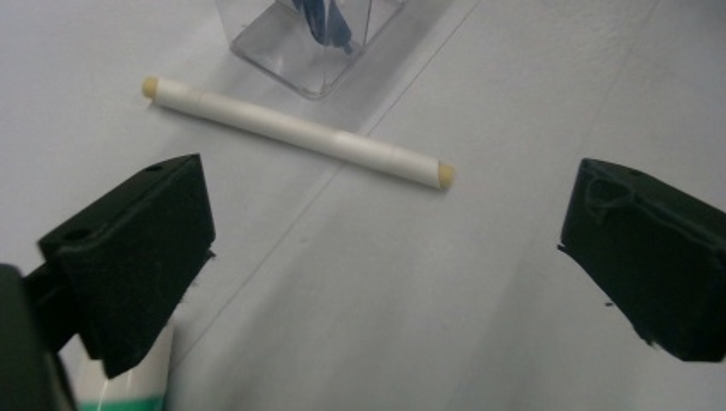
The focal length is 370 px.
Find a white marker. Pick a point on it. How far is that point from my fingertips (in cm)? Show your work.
Where the fingertips would meet: pixel (379, 189), depth ~ 10.8 cm
White marker: pixel (368, 153), depth ~ 16.7 cm
Ahead = object depth - fingertip depth = 16.7 - 10.8 = 5.9 cm
Right of the fingertips ~ -0.2 cm
Down from the fingertips ~ -1.9 cm
Straight-line distance = sqrt(ahead**2 + right**2 + down**2) = sqrt(5.9**2 + (-0.2)**2 + (-1.9)**2) = 6.2 cm
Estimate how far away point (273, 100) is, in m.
0.184
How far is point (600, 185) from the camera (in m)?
0.079
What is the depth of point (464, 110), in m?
0.193
